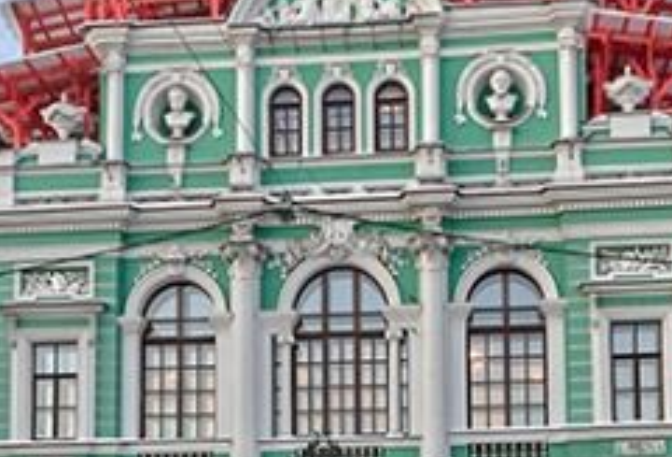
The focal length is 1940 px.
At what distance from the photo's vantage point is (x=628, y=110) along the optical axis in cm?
3956

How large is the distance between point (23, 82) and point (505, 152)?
39.9 feet

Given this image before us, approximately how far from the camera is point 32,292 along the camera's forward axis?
4034 cm

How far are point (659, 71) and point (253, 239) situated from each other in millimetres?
11219

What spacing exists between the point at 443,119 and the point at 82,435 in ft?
32.2

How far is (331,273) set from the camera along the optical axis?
130 ft

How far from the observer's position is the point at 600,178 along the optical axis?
3870 cm

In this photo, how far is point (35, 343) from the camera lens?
4016 centimetres

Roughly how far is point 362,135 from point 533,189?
3.85 metres

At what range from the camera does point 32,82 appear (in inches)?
1781

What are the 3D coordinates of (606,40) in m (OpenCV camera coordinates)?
(5.98, -4.15, 42.92)

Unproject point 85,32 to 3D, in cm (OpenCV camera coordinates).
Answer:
(-532, -416, 4150)

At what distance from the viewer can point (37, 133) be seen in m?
46.2

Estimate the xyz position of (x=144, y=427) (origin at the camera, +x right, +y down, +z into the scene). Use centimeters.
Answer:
(-392, 407, 3971)

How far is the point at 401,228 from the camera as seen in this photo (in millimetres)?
39305

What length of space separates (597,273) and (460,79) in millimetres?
5075

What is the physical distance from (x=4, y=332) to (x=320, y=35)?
29.5 ft

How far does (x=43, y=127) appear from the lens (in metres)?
46.4
